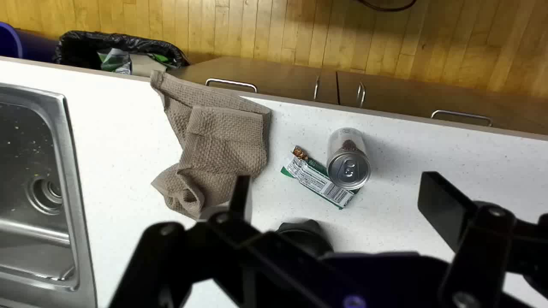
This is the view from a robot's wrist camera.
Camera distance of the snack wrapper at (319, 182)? about 0.513 m
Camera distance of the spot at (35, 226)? about 0.712 m
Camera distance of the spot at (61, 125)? about 0.572 m
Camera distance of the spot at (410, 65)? about 1.247 m
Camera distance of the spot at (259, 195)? about 0.553 m
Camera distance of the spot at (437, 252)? about 0.545 m
